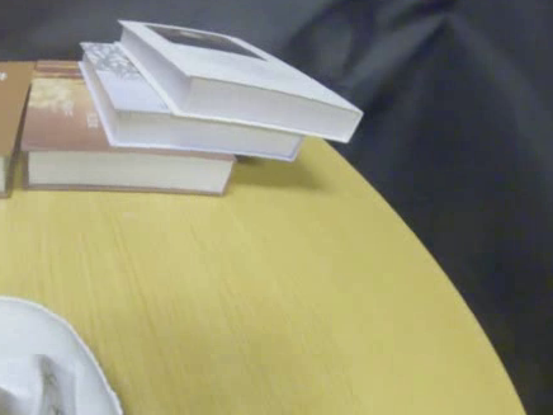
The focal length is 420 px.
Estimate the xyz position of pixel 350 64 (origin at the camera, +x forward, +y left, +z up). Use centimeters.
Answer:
(77.6, -16.7, 33.0)

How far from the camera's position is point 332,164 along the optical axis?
0.549 m

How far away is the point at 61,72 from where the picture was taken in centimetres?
41.7

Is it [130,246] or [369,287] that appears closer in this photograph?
[130,246]

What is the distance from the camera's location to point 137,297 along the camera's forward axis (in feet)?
0.790

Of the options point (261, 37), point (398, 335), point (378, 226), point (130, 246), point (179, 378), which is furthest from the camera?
point (261, 37)

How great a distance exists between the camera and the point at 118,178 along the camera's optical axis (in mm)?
309

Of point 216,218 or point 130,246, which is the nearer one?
point 130,246

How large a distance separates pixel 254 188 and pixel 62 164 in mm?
185

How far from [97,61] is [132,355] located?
0.338 meters

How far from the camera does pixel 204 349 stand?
23.1cm

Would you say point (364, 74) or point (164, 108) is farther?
point (364, 74)

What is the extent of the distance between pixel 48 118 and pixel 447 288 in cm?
44.1

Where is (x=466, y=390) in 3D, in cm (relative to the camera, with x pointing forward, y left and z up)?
(32.3, -18.9, -16.6)

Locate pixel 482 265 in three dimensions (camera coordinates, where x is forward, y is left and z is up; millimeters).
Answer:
(740, -411, -91)

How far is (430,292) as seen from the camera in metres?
0.413

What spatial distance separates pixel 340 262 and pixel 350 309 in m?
0.059

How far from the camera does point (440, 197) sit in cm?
81.6

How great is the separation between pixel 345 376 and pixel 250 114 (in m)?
0.229

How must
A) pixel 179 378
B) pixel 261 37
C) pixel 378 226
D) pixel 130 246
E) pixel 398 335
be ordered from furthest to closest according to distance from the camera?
1. pixel 261 37
2. pixel 378 226
3. pixel 398 335
4. pixel 130 246
5. pixel 179 378

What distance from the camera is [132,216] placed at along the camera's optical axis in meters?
0.301

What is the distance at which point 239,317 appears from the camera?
265 mm

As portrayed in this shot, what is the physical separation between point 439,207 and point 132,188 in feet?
2.197
